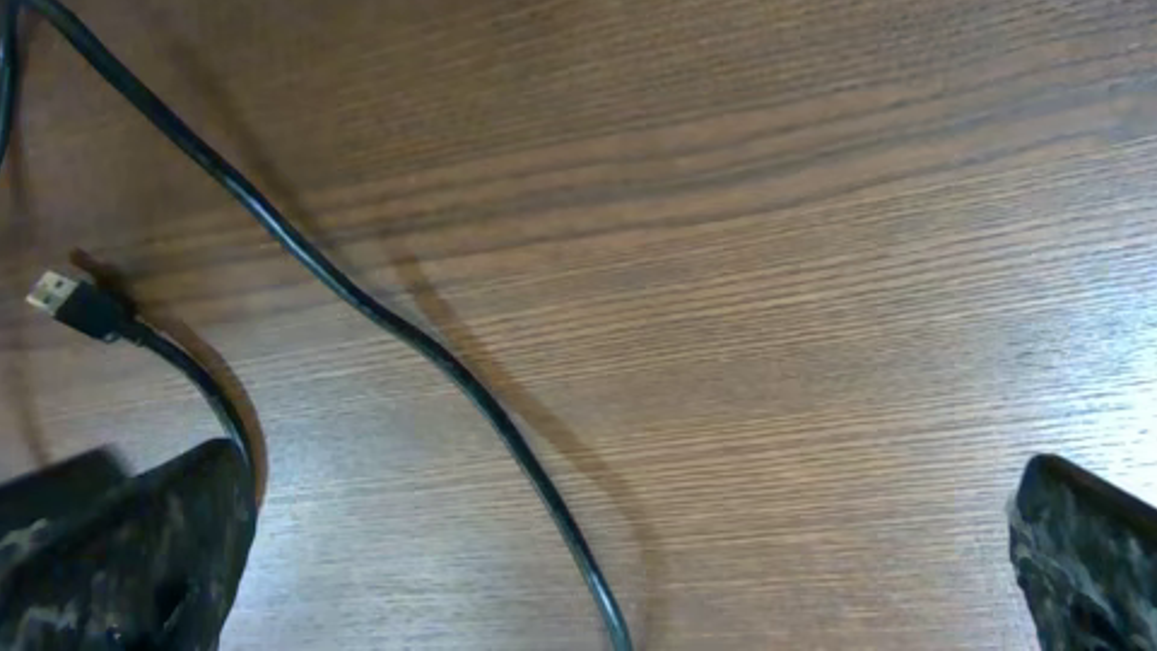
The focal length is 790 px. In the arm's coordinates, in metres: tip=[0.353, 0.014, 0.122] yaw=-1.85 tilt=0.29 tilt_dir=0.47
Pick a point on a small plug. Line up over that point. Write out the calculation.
Small plug: at (71, 300)
Going straight down, the gripper lands at: (734, 237)
Error right in the image ~ -0.226 m
Error up in the image ~ -0.033 m
Image right, in the arm's axes = (cos(yaw), sin(yaw)) = (cos(-1.85), sin(-1.85)) = (-0.276, -0.961)
Image up, in the arm's axes = (-sin(yaw), cos(yaw)) = (0.961, -0.276)
Move = error right * image right + error up * image up = -0.226 * (-0.276, -0.961) + (-0.033) * (0.961, -0.276) = (0.031, 0.226) m
New position = tip + move = (0.353, 0.014) + (0.031, 0.226) = (0.384, 0.240) m
Length of the move = sqrt(0.031**2 + 0.226**2) = 0.228 m
Lined up before moving (within 0.02 m)? 0.228 >= 0.02, so no
